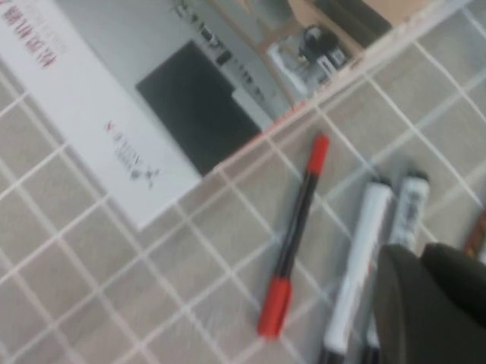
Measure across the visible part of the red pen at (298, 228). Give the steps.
Physical size ~ 13.6 cm
Opposite edges: (266, 337), (326, 136)
Size in the image = sqrt((326 - 266)**2 + (337 - 136)**2) = 210 px
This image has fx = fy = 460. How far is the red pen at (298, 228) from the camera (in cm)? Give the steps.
Depth = focal length * physical size / size in the image = 460 * 13.6 / 210 = 29.8 cm
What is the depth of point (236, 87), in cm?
28.9
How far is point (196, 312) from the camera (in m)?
0.305
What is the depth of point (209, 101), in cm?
29.0
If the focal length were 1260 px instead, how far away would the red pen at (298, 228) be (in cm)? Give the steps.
Depth = focal length * physical size / size in the image = 1260 * 13.6 / 210 = 81.6 cm
